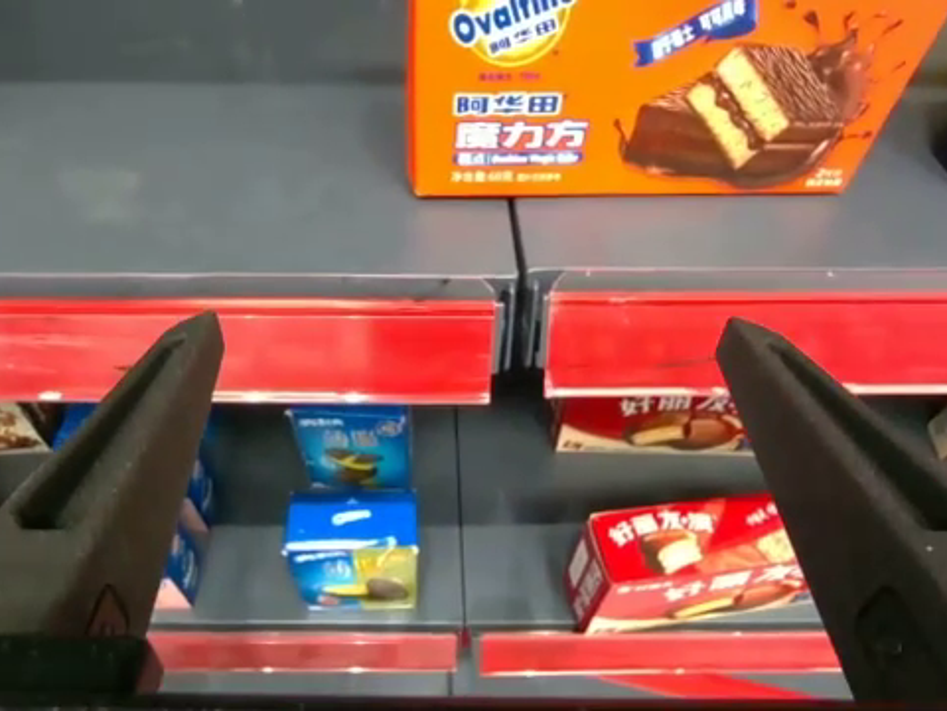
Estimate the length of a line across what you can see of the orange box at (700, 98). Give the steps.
Physical size ~ 17.3 cm
Endpoints: (407, 98), (898, 98)
Size in pixels = 898 - 407 = 491 px
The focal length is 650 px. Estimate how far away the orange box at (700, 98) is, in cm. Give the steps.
Depth = focal length * physical size / size in pixels = 650 * 17.3 / 491 = 22.9 cm
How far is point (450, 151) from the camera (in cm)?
24.1
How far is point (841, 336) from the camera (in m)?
0.234
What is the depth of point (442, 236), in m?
0.246
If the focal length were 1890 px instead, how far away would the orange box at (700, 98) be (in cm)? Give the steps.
Depth = focal length * physical size / size in pixels = 1890 * 17.3 / 491 = 66.6 cm
